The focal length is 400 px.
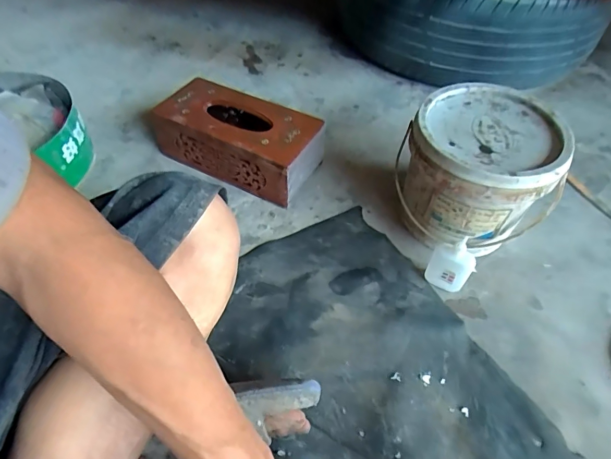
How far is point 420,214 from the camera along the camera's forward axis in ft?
1.88

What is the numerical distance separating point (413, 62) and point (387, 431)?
700 mm

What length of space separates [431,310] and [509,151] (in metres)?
0.23

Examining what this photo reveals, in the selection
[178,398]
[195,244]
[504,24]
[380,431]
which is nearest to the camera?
[178,398]

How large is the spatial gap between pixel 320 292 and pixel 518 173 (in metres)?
0.28

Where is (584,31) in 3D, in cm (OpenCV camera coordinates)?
(51.3, -36.5, 74.3)

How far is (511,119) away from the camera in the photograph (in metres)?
0.53

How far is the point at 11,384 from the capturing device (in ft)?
0.95

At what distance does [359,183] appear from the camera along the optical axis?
26.82 inches

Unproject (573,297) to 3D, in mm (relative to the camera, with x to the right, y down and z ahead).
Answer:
(371, 94, 559)

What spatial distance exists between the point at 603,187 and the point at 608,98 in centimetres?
26.6

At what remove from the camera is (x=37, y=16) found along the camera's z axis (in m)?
1.00

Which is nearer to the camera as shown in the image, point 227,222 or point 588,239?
point 227,222

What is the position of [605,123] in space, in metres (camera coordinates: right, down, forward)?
(0.571, -0.201, 0.770)

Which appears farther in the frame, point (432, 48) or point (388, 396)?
point (432, 48)

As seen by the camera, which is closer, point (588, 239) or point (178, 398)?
point (178, 398)

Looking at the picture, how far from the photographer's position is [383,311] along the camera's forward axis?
53.7cm

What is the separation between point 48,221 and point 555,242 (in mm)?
651

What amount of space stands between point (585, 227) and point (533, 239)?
103 millimetres

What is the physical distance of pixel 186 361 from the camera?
0.26 meters

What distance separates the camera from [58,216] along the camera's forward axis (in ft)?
0.74

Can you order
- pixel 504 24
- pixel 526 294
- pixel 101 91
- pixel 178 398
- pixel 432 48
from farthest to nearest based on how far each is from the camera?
pixel 101 91
pixel 432 48
pixel 504 24
pixel 526 294
pixel 178 398

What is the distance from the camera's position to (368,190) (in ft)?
2.18
